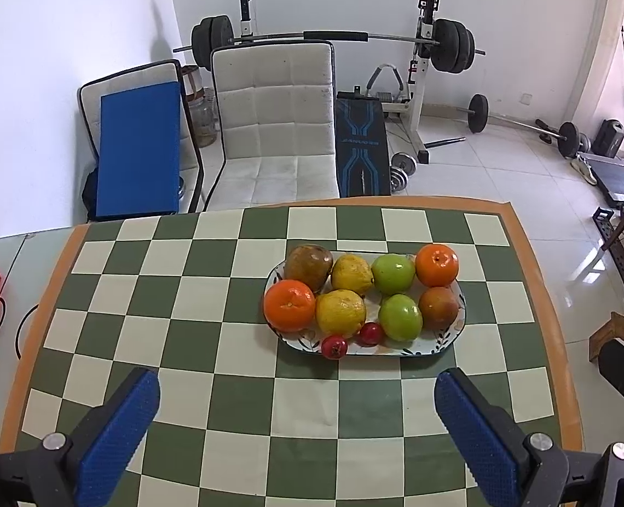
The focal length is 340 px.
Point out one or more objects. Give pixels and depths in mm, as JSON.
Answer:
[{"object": "weight bench", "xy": [362, 141], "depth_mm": 1711}, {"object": "oval patterned plate", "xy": [452, 338], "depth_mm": 404}, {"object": "white chair", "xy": [277, 130], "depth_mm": 1138}, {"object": "green-and-white checkered table", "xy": [293, 420], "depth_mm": 371}]

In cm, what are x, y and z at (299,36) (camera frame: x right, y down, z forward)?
(-5.6, -120.0, 157.8)

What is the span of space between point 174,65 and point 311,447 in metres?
1.129

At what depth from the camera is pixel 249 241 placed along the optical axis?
0.548 meters

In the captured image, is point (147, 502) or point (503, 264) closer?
point (147, 502)

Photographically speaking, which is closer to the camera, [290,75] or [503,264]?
[503,264]

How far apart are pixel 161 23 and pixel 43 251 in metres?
1.682

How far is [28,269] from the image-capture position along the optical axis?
0.517 meters

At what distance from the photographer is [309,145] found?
117.6 centimetres

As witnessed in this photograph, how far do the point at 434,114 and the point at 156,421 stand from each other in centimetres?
257.9

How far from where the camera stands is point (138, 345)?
1.407 ft

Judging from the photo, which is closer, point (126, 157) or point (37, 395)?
point (37, 395)

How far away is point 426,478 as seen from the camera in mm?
320

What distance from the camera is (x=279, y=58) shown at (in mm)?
958

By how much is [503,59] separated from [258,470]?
2.703 meters

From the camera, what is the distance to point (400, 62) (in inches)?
75.30

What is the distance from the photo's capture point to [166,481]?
0.313 m

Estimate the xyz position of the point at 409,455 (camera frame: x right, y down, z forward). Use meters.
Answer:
(0.120, 0.241, 0.339)
